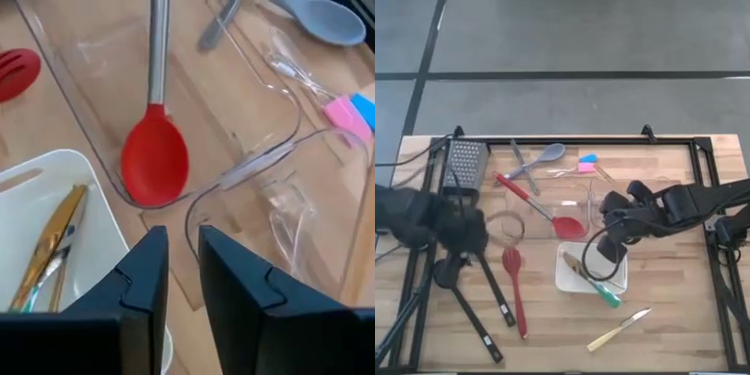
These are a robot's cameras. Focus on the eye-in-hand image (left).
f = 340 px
Input: How far ahead of the fingertips is the metal handle near (158, 63), measured along the gripper's pointing direction?
Output: I'd say 27.4 cm.
Input: left/right distance from the fingertips to the metal handle near (158, 63)
Output: 0.9 cm left, approximately.
